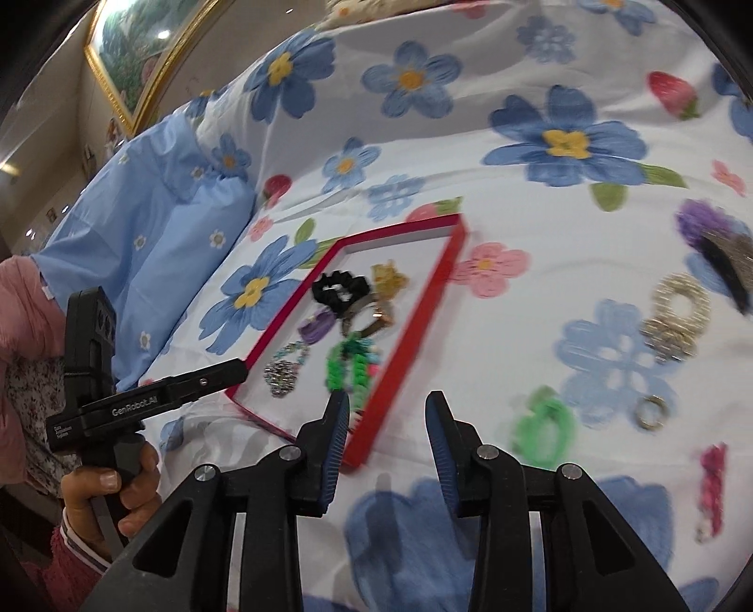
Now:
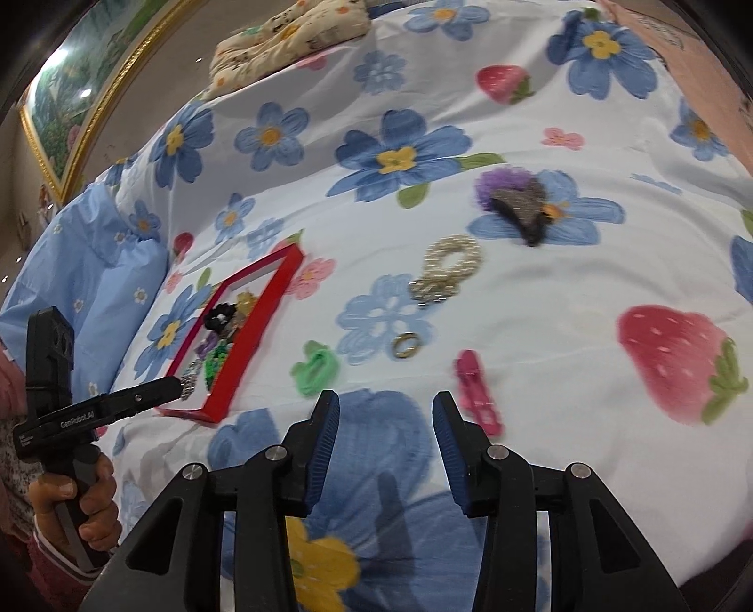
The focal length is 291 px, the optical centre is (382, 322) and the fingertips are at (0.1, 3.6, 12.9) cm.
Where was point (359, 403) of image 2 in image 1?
[625, 498]
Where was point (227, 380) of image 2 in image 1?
[378, 405]
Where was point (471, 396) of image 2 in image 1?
[714, 494]
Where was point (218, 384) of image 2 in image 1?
[366, 412]
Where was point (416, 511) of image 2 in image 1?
out of view
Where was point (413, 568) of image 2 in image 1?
out of view
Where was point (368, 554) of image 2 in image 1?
out of view
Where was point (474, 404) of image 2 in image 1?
[714, 504]
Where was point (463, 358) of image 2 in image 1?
[720, 451]
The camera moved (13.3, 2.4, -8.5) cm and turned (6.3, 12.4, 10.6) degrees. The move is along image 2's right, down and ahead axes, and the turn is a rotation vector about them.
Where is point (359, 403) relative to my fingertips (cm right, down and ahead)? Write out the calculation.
Match in image 1: (625, 498)
Lens distortion: too large to triangulate
Depth by eye ≈ 18.9 cm
Right of the camera ≈ -1.6 cm
Down from the camera ≈ 5.4 cm
From the fingertips = (right, down, depth) − fingertips = (-1.6, 5.4, 18.9) − (0.1, 3.6, 12.9) = (-1.7, 1.8, 6.0) cm
If I closed now, would that point be between the fingertips? no
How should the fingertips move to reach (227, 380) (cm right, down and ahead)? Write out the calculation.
Match in image 1: (378, 405)
Lens distortion: too large to triangulate
Depth by eye ≈ 27.5 cm
Right of the camera ≈ -16.6 cm
Down from the camera ≈ 6.2 cm
From the fingertips = (right, down, depth) − fingertips = (-16.6, 6.2, 27.5) − (0.1, 3.6, 12.9) = (-16.7, 2.6, 14.6) cm
If I closed now, would that point be between the fingertips? no
